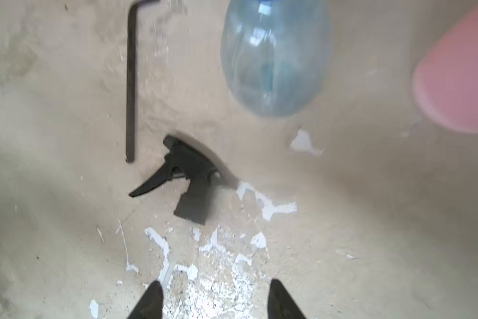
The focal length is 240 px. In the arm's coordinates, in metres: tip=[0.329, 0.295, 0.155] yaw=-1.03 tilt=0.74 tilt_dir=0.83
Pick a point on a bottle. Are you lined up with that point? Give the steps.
Bottle: pixel (277, 59)
Where the gripper would land if lowered straight down: (252, 250)
Error right in the picture ≈ 0.030 m
Error up in the picture ≈ 0.127 m
Picture right, in the arm's axes = (cos(yaw), sin(yaw)) = (cos(-1.03), sin(-1.03)) = (0.515, -0.857)
Picture up, in the arm's axes = (-sin(yaw), cos(yaw)) = (0.857, 0.515)
Move = error right × picture right + error up × picture up = 0.030 × (0.515, -0.857) + 0.127 × (0.857, 0.515) = (0.124, 0.040) m
Goal = tip + move = (0.329, 0.295) + (0.124, 0.040) = (0.453, 0.335) m
Distance to move = √(0.124² + 0.040²) = 0.130 m
Lined up (within 0.02 m)? 0.130 ≥ 0.02, so no
